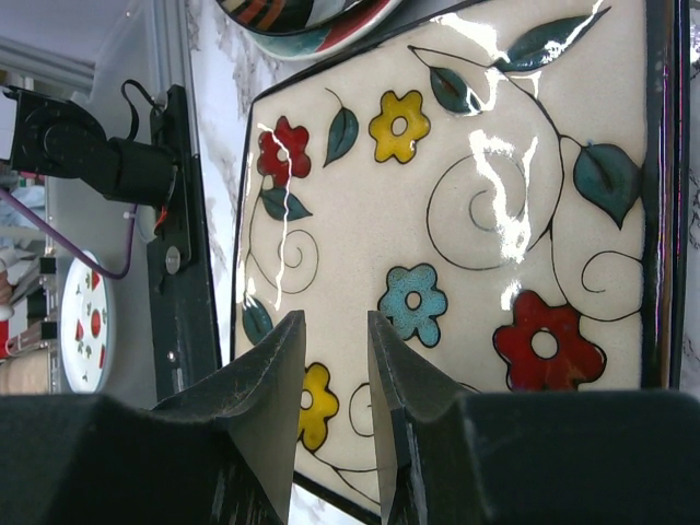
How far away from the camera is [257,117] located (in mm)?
260

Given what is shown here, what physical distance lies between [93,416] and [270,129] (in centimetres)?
24.0

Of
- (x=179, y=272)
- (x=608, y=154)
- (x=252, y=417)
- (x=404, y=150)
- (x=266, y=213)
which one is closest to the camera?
(x=252, y=417)

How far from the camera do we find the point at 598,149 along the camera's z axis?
135 mm

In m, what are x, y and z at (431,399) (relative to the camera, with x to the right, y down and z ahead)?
(0.013, 0.023, 0.073)

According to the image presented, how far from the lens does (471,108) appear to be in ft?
0.560

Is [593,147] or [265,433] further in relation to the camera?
[593,147]

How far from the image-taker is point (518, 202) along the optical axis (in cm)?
15.7

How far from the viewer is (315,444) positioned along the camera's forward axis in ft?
0.698

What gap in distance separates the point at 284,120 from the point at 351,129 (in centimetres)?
5.2

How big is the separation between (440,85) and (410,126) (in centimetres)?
2.1

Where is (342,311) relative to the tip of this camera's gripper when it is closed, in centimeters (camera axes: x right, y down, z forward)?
(0.1, 0.3, 6.5)

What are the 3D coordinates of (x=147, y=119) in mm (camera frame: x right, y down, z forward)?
(-249, -175, 515)

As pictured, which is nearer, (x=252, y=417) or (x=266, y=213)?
(x=252, y=417)

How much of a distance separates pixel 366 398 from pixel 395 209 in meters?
0.089

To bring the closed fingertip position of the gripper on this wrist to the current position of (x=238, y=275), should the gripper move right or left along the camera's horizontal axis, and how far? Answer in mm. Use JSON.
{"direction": "left", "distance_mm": 63}

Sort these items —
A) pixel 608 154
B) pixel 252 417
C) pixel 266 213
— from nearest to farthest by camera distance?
1. pixel 252 417
2. pixel 608 154
3. pixel 266 213

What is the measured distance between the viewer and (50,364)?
0.776 m

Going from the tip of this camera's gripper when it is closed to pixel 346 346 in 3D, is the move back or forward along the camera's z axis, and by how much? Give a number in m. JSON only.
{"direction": "forward", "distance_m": 0.062}

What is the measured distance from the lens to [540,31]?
149 mm

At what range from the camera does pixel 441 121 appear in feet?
0.593

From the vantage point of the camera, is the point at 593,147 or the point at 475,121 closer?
the point at 593,147

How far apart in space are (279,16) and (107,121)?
0.466 meters

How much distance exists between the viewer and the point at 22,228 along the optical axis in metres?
1.793

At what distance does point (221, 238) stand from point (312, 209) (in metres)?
0.193

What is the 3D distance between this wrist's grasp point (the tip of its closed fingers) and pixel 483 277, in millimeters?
60

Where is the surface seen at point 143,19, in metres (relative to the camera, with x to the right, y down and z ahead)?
(-0.266, -0.312, 0.539)
